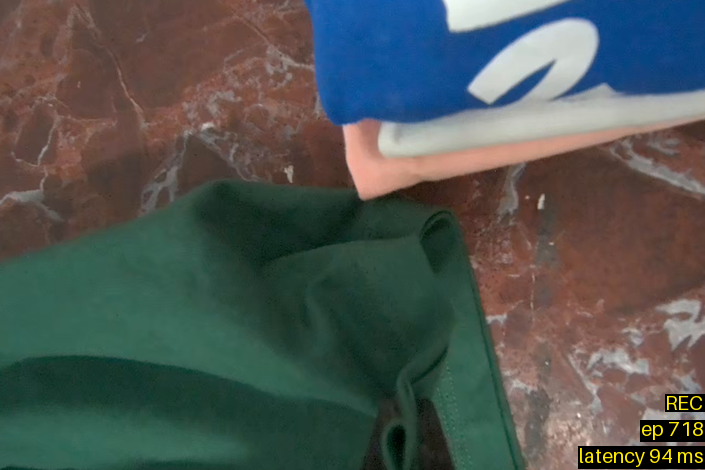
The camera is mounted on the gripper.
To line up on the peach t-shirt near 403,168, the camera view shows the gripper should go up.
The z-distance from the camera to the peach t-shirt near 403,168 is 12.5 cm.
